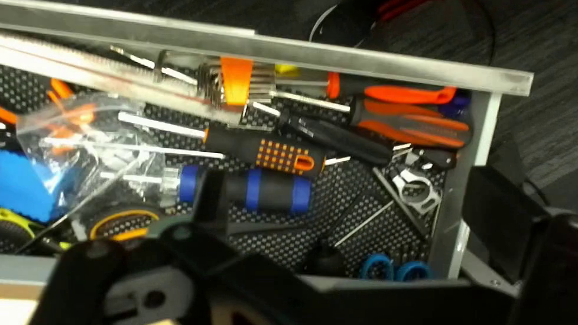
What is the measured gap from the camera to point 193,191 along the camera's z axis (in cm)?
37.2

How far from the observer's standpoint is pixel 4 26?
336 millimetres

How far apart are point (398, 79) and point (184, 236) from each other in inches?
11.24

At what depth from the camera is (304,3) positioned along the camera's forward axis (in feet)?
3.702

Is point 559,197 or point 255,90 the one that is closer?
point 255,90

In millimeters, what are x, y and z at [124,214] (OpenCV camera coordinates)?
(-141, 45, 372)

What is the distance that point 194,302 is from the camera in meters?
0.115

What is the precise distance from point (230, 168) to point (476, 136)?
0.715ft

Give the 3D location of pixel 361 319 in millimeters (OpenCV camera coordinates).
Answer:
(12, 27, 73)

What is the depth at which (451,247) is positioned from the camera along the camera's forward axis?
37.7 cm

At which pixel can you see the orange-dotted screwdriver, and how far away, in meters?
(265,150), 0.374 meters

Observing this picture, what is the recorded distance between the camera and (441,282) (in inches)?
3.85

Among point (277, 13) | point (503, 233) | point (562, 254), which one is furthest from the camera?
point (277, 13)

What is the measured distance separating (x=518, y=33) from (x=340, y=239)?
1.091 meters

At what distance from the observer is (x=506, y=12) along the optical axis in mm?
1206

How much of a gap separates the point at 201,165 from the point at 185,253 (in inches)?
11.31

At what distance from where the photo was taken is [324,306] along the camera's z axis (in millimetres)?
76

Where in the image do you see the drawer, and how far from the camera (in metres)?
(377, 64), 0.347 metres

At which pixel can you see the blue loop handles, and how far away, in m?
(415, 265), 0.404 m

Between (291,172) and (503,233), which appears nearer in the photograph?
(503,233)
